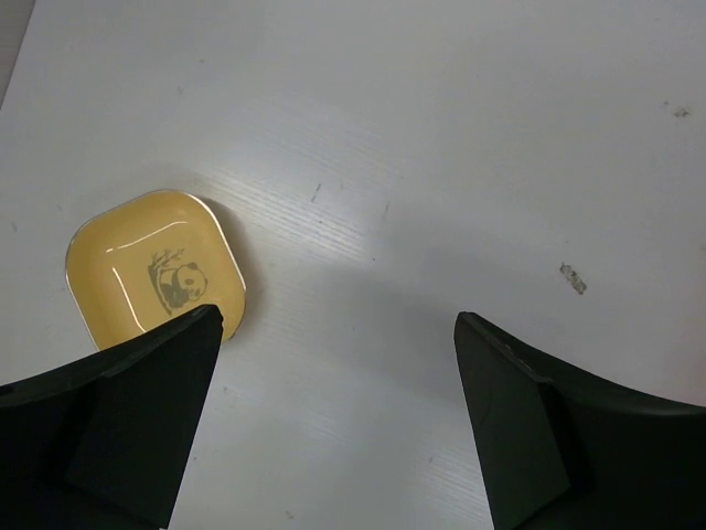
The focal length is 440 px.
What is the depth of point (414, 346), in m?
0.388
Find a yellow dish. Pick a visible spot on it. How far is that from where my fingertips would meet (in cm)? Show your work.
Where the fingertips would meet: pixel (335, 317), depth ~ 14.9 cm
Yellow dish: pixel (150, 260), depth ~ 39.4 cm
Ahead = object depth - fingertip depth = 39.4 - 14.9 = 24.5 cm
Right of the fingertips ~ -17.9 cm
Down from the fingertips ~ -2.5 cm
Distance = sqrt(ahead**2 + right**2 + down**2) = sqrt(24.5**2 + (-17.9)**2 + (-2.5)**2) = 30.4 cm
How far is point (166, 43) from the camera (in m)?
0.386
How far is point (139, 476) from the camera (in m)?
0.096
